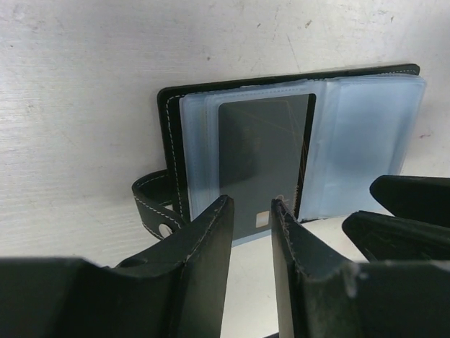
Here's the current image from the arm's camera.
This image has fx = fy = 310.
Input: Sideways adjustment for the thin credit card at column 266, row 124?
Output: Right by 0.7 cm
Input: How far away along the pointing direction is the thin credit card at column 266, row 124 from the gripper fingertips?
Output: 3.6 cm
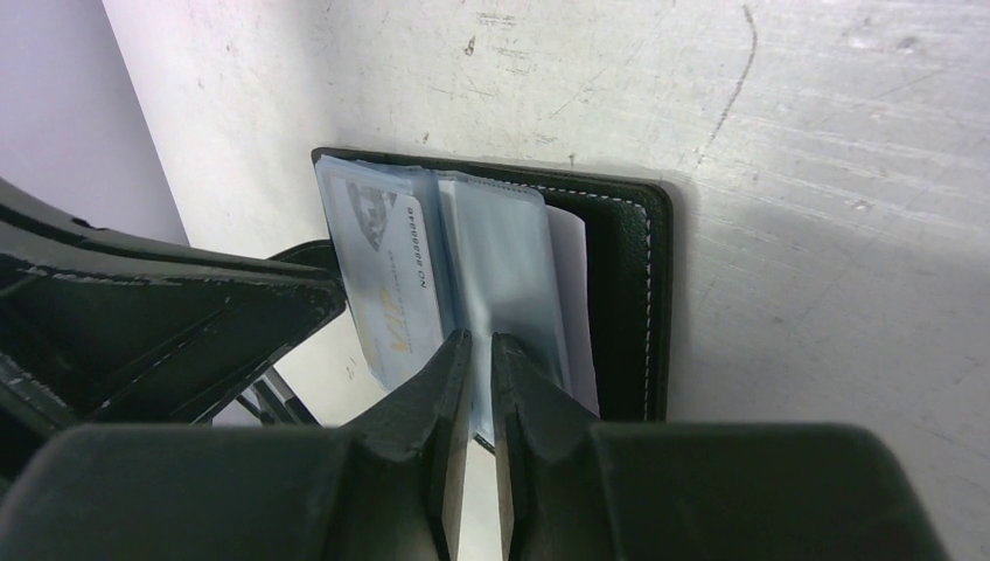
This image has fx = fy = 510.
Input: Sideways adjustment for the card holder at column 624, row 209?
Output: Right by 2.9 cm
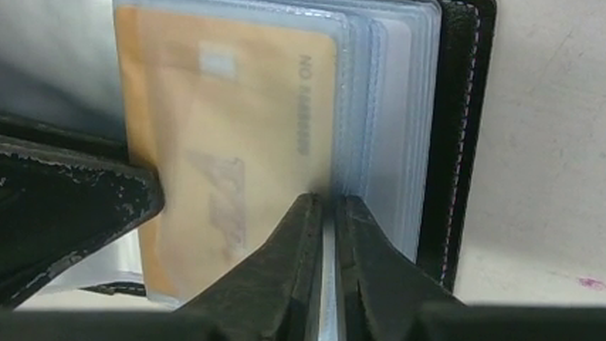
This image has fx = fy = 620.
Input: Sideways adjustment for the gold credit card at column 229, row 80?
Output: Left by 2.2 cm
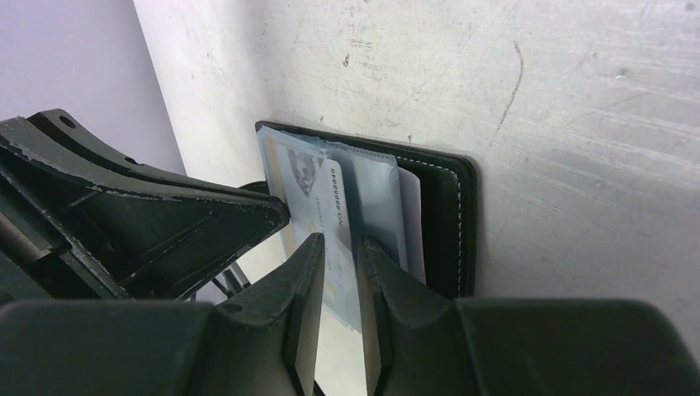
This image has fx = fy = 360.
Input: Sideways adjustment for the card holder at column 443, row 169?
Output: Right by 3.0 cm
